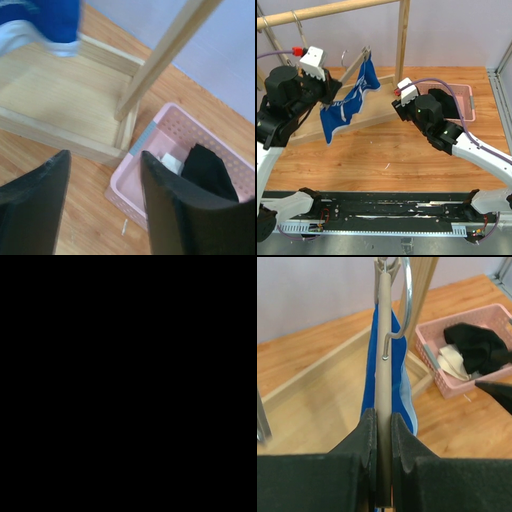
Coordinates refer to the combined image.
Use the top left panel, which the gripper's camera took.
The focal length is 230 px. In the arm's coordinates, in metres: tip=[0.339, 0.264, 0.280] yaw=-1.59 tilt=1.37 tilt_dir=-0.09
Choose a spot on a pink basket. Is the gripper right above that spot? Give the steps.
Pink basket: at (220, 143)
Spot straight below the gripper: (62, 212)
Error right in the image: about 0.271 m
Error up in the image: about 0.121 m
Image right, in the arm's axes = (cos(yaw), sin(yaw)) = (cos(-1.59), sin(-1.59)) = (-0.019, -1.000)
Image up, in the arm's axes = (-sin(yaw), cos(yaw)) = (1.000, -0.019)
Move = error right * image right + error up * image up = 0.271 * (-0.019, -1.000) + 0.121 * (1.000, -0.019) = (0.116, -0.273) m
Goal = tip + move = (0.339, 0.264) + (0.116, -0.273) = (0.455, -0.009) m
Length of the move = sqrt(0.116^2 + (-0.273)^2) = 0.297 m
Lined up (within 0.02 m)? 0.297 >= 0.02, so no
